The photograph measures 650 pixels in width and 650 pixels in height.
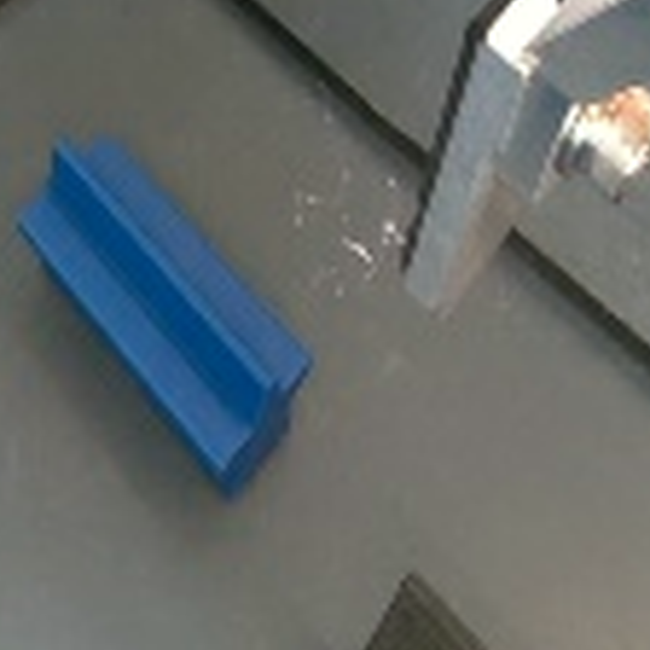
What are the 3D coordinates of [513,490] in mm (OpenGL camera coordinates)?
(61, -40, -321)

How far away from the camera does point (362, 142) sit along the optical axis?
0.37m

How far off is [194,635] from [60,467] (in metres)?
0.06

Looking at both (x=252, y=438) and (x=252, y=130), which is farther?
(x=252, y=130)

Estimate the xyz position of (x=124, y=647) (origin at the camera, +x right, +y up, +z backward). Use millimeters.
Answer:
(-62, -74, -280)

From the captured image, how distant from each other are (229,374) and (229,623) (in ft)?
0.19

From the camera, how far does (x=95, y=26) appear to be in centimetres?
38.1

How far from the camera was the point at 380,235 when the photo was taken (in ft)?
1.17

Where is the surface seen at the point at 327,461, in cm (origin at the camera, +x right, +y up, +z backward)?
(0.0, -3.4, -31.5)

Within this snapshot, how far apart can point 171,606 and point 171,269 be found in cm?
7.9

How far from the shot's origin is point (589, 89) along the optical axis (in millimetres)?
109

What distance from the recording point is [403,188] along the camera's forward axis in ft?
1.20

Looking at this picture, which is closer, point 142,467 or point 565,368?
point 142,467

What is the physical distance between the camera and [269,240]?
34.8cm

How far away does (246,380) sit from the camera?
0.919 feet

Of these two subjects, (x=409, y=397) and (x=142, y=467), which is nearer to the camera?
(x=142, y=467)

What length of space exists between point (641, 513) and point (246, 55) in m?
0.20

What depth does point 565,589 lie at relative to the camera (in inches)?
12.20

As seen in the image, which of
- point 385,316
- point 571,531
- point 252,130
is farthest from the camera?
point 252,130

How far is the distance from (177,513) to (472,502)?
0.10 metres

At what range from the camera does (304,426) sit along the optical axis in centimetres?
31.9

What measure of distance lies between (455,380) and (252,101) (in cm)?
11.9

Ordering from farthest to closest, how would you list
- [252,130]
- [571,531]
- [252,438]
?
1. [252,130]
2. [571,531]
3. [252,438]
